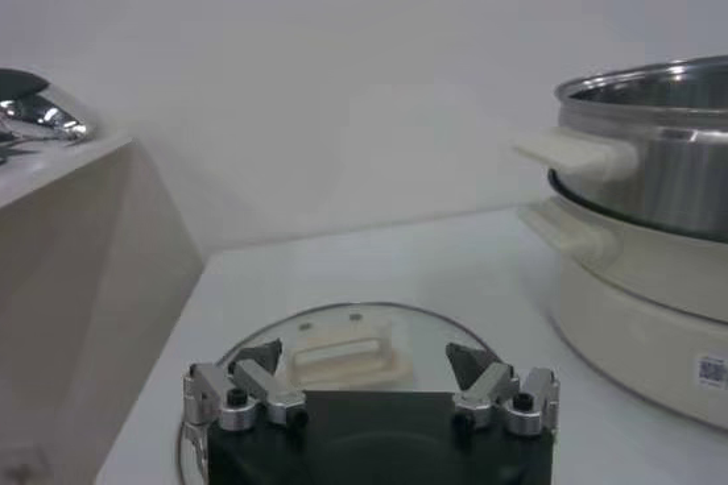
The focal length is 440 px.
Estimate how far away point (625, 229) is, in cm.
28.8
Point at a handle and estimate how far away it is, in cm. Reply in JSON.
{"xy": [584, 156], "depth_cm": 27.5}
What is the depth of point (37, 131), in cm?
54.3
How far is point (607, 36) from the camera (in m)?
0.601
